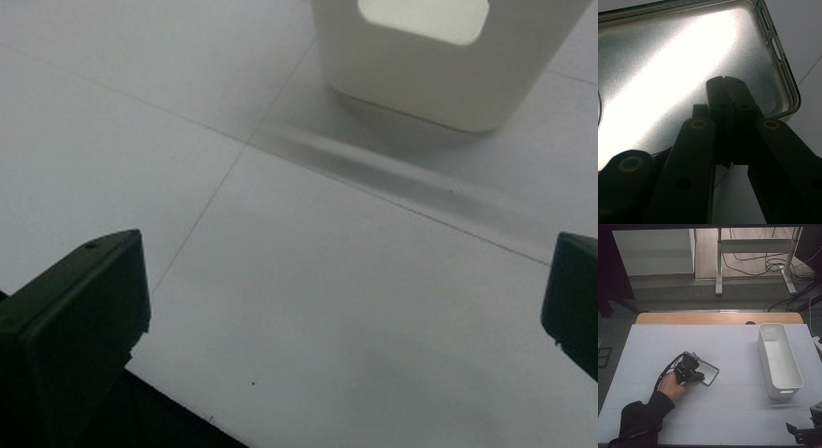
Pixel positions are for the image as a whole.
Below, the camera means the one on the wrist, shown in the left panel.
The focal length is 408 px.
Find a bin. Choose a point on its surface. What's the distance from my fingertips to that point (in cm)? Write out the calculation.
Where the fingertips would meet: at (337, 247), depth ≈ 11.2 cm
Bin: at (434, 85), depth ≈ 15.6 cm
Ahead = object depth - fingertip depth = 15.6 - 11.2 = 4.4 cm
Right of the fingertips ≈ 4.1 cm
Down from the fingertips ≈ -6.0 cm
Straight-line distance = sqrt(ahead^2 + right^2 + down^2) = sqrt(4.4^2 + 4.1^2 + (-6.0)^2) = 8.5 cm
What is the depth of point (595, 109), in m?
0.18
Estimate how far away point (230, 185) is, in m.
0.19
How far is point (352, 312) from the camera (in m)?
0.16
